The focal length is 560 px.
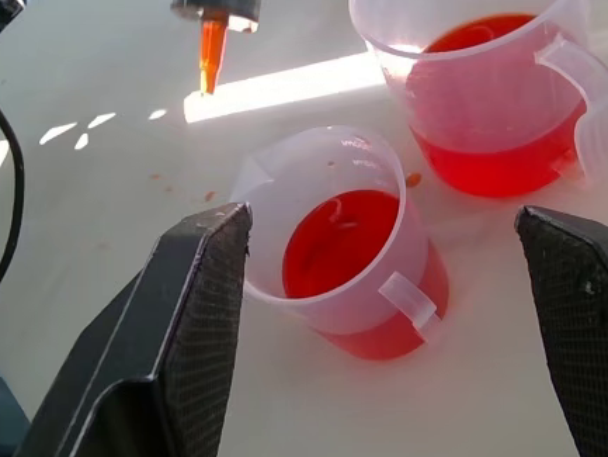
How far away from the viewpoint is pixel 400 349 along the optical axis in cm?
24.6

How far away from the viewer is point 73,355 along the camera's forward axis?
2.52 inches

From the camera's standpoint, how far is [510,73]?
198mm

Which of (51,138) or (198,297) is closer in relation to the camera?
(198,297)

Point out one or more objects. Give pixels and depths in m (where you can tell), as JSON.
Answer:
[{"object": "big cup", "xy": [492, 38]}, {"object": "small cup", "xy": [346, 252], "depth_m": 0.248}]

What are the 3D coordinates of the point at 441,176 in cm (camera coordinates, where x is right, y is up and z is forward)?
(7.1, 2.7, 28.0)

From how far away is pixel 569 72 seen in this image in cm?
18.2

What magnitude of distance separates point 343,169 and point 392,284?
0.222 ft

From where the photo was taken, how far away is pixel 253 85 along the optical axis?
0.387 meters

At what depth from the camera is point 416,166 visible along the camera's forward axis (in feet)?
0.970

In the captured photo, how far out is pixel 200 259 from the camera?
7.4 cm

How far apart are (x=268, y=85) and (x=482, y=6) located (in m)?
0.167

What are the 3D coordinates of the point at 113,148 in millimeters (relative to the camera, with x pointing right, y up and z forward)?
(-143, 61, 420)

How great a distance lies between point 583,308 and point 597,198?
196 millimetres

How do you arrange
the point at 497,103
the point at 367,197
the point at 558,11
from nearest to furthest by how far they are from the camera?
the point at 558,11, the point at 497,103, the point at 367,197

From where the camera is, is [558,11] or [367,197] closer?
[558,11]

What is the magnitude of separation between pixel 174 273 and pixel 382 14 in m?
0.205

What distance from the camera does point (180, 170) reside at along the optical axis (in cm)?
37.5
